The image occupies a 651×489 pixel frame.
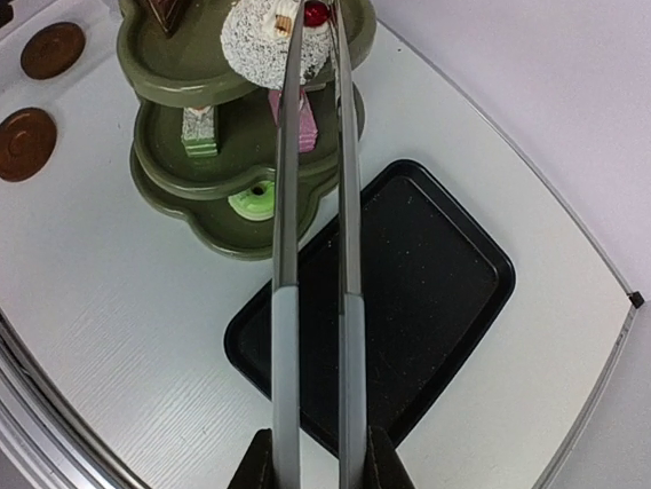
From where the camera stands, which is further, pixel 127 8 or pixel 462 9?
pixel 462 9

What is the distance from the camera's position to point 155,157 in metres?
0.32

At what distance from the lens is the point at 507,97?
548 mm

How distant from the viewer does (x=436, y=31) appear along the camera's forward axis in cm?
54.6

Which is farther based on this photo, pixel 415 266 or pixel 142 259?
pixel 415 266

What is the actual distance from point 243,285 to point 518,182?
44.5cm

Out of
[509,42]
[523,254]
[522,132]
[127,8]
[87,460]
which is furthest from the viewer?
[522,132]

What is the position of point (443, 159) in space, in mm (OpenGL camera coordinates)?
(171, 123, -544)

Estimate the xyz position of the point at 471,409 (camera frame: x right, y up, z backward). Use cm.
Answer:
(19.5, -21.8, -46.7)

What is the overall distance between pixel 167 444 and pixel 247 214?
0.28m

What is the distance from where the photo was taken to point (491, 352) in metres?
0.49

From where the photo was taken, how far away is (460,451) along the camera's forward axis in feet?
1.48

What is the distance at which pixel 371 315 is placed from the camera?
469 mm

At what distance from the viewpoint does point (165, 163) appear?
322mm

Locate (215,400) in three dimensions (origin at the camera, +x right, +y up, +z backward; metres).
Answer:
(-0.124, -0.175, -0.408)

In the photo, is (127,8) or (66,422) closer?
(127,8)

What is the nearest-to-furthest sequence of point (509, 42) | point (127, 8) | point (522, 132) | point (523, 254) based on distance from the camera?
point (127, 8)
point (509, 42)
point (523, 254)
point (522, 132)

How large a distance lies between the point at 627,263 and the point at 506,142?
329mm

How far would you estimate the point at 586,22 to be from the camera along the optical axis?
0.36 meters

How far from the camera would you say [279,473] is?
0.07m

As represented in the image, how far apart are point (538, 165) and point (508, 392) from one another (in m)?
0.37

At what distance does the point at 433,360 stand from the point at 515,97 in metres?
0.41

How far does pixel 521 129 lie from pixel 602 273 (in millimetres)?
289
